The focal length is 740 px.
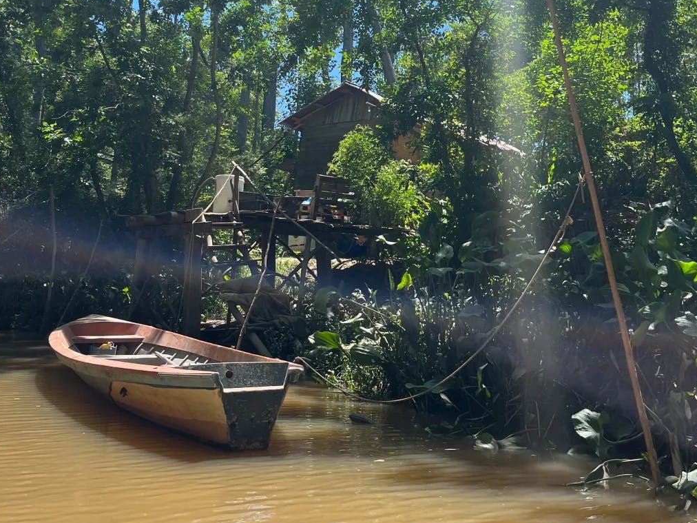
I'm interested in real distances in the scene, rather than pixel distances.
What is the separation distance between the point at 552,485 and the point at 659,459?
104 cm

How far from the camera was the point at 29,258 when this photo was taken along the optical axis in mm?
19587

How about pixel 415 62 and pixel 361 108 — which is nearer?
pixel 415 62

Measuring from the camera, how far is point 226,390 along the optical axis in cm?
667

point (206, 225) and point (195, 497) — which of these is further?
point (206, 225)

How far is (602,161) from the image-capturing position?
10.8 m

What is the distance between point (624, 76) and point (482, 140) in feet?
8.25

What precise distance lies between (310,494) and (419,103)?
8.47 m

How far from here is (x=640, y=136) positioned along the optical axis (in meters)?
11.6

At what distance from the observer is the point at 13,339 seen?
56.8 ft

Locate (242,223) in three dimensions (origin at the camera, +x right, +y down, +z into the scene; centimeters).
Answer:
(-193, -69, 1338)

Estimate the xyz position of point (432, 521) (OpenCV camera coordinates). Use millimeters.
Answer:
(587, 1808, 5193)

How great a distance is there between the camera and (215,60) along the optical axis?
20099mm

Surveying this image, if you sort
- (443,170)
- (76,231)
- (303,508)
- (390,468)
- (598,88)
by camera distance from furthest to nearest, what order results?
(76,231)
(443,170)
(598,88)
(390,468)
(303,508)

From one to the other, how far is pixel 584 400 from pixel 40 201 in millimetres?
15833

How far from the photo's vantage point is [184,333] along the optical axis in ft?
45.5

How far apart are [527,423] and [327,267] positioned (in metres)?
7.78

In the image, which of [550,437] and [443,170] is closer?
[550,437]

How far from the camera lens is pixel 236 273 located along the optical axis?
19.7m

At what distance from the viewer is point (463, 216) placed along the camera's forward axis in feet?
33.6

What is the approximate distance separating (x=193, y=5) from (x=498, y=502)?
17.6m

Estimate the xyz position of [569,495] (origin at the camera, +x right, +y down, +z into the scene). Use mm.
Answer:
(1747, 1847, 5894)

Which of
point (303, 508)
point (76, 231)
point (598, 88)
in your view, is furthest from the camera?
point (76, 231)
